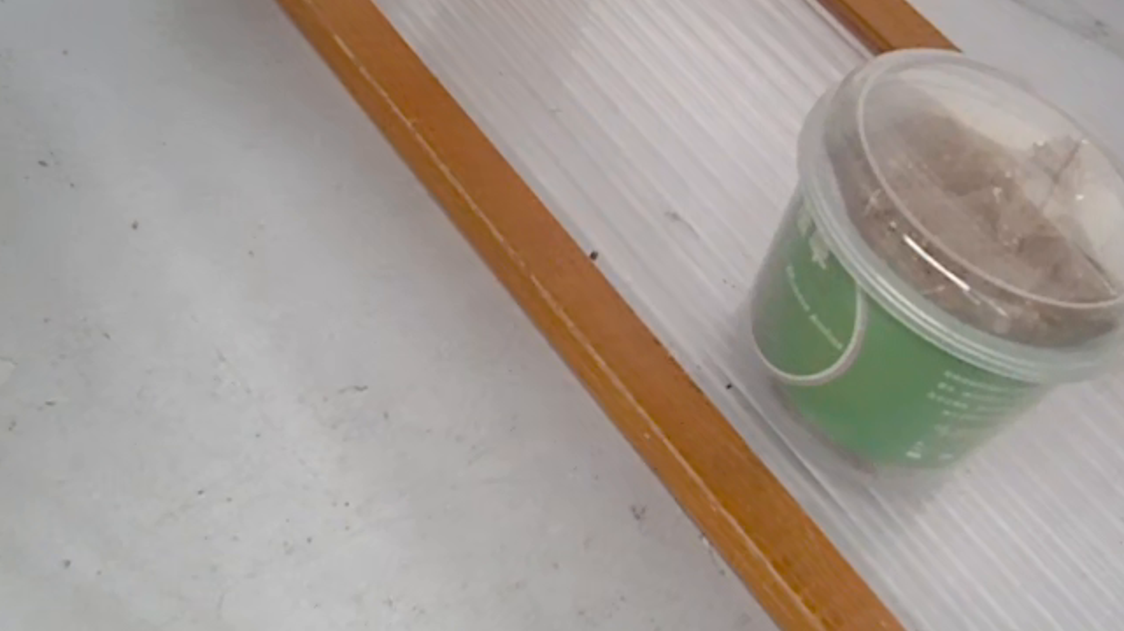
the green cup est. width (inches): 3
